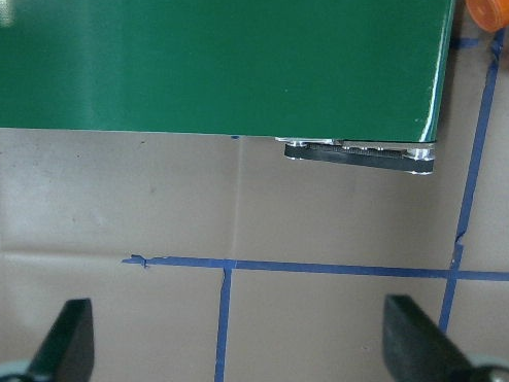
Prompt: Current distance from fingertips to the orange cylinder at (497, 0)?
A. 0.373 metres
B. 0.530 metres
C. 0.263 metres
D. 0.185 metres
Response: A

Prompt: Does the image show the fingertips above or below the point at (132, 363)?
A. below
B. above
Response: B

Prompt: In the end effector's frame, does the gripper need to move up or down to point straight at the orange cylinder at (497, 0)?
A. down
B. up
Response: B

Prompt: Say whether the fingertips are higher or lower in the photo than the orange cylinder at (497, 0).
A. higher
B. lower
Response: B

